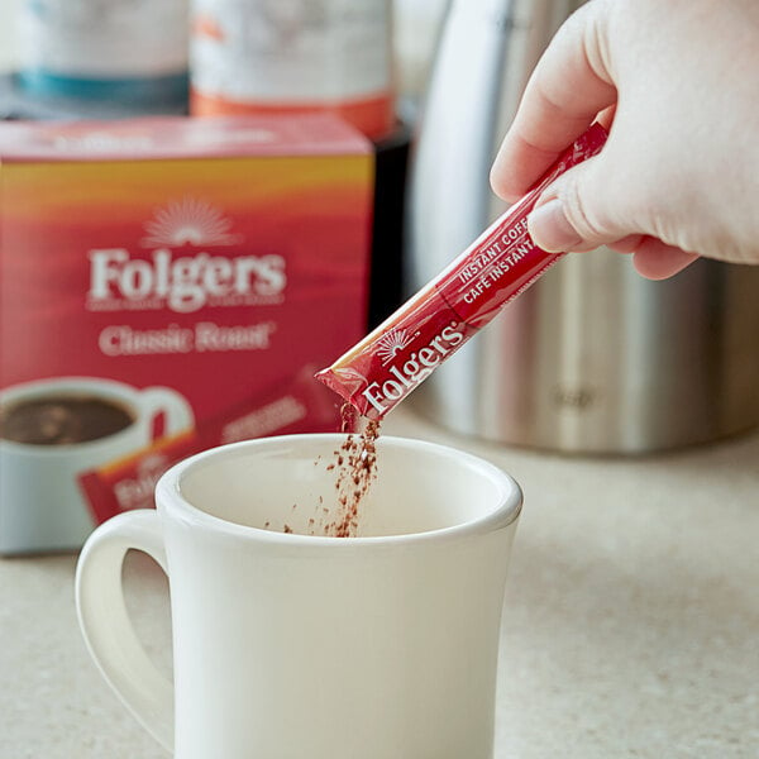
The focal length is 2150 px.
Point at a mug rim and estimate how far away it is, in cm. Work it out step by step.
Location: (232, 529)
Opposite edges: (156, 493), (523, 499)
Span in pixels = √((523 - 156)² + (499 - 493)²) = 367 px
True span ≈ 8.3 cm
Depth = focal length × true span / span in pixels = 2150 × 8.3 / 367 = 48.6 cm
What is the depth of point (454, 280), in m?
0.53
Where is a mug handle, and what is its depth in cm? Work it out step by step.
Location: (115, 617)
Opposite edges: (108, 521), (163, 746)
Span in pixels = √((163 - 108)² + (746 - 521)²) = 232 px
True span ≈ 5.7 cm
Depth = focal length × true span / span in pixels = 2150 × 5.7 / 232 = 52.8 cm
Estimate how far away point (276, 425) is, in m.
0.72
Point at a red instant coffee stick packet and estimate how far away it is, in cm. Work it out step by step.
Location: (450, 304)
Opposite edges: (352, 402), (607, 134)
Span in pixels = √((607 - 352)² + (402 - 134)²) = 370 px
True span ≈ 9.1 cm
Depth = focal length × true span / span in pixels = 2150 × 9.1 / 370 = 52.9 cm
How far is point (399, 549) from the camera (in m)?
0.47
